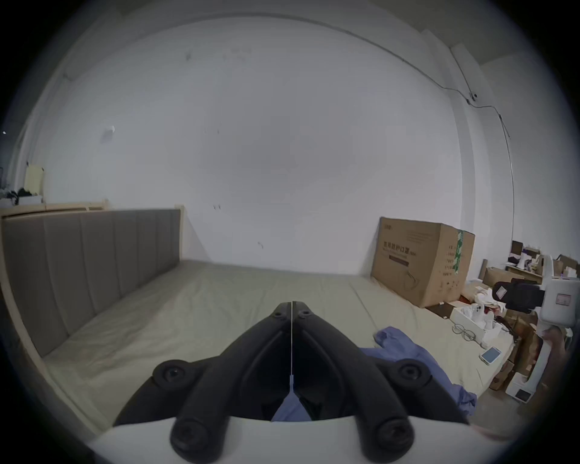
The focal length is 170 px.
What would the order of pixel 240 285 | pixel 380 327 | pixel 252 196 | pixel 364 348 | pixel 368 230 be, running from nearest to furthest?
pixel 364 348 < pixel 380 327 < pixel 240 285 < pixel 252 196 < pixel 368 230

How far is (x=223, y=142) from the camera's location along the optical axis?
1050 mm

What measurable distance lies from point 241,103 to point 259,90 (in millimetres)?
183

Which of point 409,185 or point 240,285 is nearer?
point 240,285

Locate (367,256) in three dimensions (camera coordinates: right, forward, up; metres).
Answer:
(0.636, 1.310, -0.199)

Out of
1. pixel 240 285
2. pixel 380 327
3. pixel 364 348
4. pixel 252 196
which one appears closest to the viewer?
pixel 364 348

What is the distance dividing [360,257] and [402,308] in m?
0.599

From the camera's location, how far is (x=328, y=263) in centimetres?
126.4

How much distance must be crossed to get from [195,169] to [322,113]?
40.81 inches

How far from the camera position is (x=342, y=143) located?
1159 millimetres

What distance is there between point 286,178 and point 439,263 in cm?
111.3

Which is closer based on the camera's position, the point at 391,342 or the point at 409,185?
the point at 391,342

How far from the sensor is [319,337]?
70mm

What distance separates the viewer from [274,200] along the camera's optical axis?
1152 millimetres

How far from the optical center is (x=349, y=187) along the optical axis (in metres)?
1.211

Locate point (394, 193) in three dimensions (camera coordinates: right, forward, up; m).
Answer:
(0.887, 1.269, 0.335)

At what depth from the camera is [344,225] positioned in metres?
1.245

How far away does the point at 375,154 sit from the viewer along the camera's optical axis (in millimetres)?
1203

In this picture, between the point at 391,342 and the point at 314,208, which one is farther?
the point at 314,208

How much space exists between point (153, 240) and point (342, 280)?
1.182 meters

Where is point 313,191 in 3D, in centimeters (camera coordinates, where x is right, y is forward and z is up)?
(16.3, 118.0, 28.9)

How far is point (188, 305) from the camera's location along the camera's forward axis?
0.565 m

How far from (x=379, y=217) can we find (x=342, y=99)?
1043 millimetres
